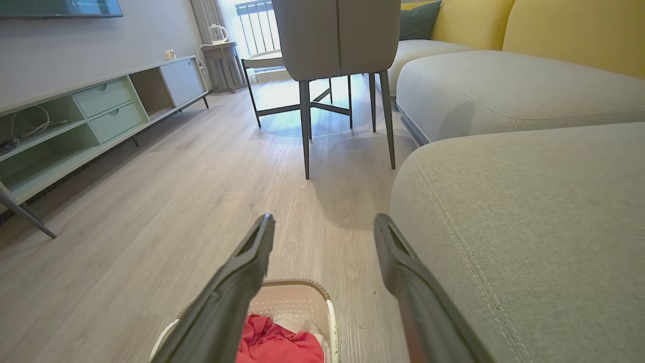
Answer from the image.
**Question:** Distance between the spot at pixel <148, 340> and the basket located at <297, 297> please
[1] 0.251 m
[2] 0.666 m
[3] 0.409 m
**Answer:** [3]

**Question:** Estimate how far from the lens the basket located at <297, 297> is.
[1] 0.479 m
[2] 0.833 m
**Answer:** [1]

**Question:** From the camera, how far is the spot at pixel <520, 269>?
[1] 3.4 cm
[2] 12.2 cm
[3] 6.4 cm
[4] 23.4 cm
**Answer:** [4]

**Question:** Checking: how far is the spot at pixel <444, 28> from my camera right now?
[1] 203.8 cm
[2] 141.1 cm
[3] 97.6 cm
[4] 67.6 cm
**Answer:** [1]

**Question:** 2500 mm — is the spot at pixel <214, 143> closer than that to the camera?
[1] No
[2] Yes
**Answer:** [2]

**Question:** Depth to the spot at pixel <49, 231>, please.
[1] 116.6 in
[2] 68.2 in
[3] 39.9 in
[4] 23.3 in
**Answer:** [3]

